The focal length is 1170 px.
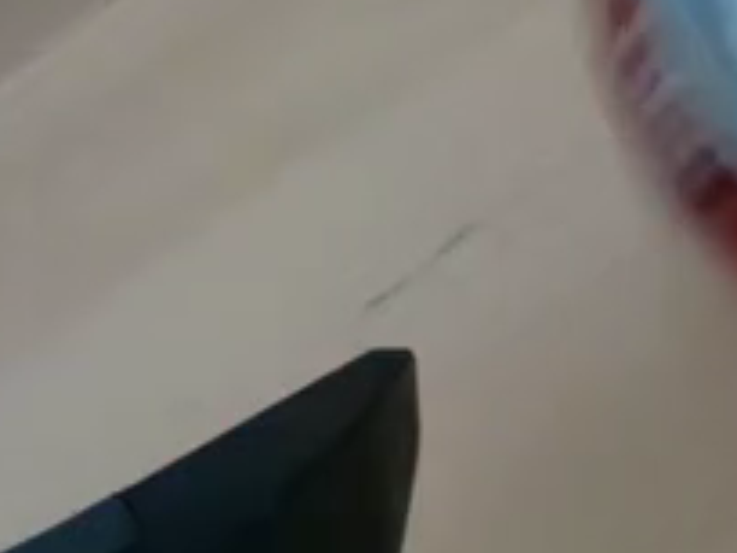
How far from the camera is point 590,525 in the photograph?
200mm

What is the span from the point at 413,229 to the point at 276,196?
2.6cm

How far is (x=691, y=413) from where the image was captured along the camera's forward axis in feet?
0.641

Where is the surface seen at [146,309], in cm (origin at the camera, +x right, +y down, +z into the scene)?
(-3.9, 0.5, 22.7)

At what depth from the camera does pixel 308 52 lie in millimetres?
219

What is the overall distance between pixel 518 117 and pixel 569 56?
1.4cm

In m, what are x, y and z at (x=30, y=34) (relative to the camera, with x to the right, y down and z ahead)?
(-0.062, -0.046, 0.237)

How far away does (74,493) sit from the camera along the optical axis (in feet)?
0.756

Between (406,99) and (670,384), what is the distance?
0.228ft

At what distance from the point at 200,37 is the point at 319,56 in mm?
23

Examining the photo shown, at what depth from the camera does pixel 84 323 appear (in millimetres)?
231

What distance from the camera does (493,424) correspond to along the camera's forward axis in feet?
0.677

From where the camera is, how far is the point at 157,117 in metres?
0.228

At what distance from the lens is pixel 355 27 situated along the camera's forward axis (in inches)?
8.54

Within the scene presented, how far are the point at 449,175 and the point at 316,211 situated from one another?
25 mm

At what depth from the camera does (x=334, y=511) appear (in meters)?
0.089

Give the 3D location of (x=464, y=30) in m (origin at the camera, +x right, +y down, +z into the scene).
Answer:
(0.017, -0.044, 0.210)
